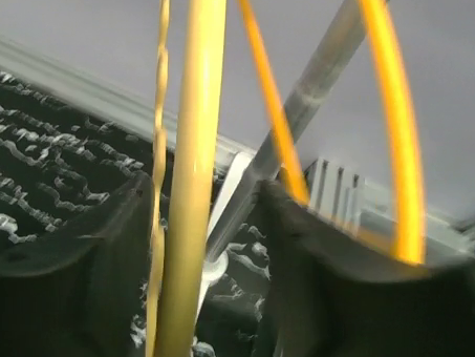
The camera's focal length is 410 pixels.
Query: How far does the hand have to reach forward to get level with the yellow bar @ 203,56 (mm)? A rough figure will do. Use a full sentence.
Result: Along where the gripper points, the separation between its tips and the yellow bar @ 203,56 is 10 mm.
